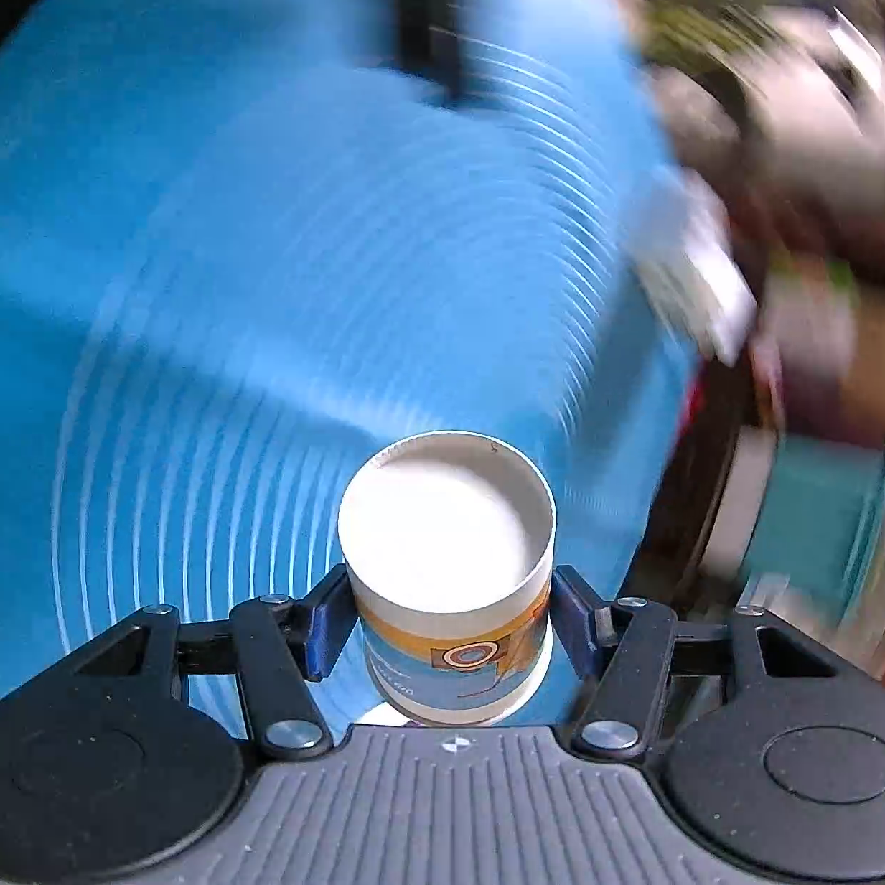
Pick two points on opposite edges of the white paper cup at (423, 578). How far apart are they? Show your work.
True size ≈ 4.1 cm
Edge pixels: (349, 578), (551, 578)
Apparent size = 551 − 349 = 202 px
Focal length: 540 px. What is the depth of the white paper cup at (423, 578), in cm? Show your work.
Distance = focal length × true size ÷ apparent size = 540 × 4.1 ÷ 202 = 11.0 cm
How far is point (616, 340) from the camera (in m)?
0.427
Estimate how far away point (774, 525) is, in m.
0.906
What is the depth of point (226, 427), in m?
0.176
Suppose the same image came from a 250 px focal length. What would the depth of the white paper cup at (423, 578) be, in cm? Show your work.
Distance = focal length × true size ÷ apparent size = 250 × 4.1 ÷ 202 = 5.1 cm
